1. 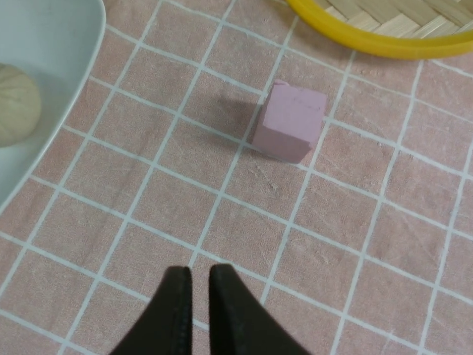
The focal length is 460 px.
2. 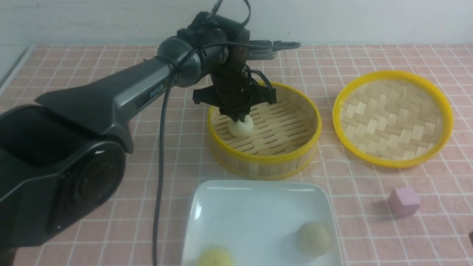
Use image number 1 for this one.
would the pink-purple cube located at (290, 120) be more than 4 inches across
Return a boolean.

false

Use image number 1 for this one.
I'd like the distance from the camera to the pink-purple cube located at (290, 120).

Maybe 10.9 inches.

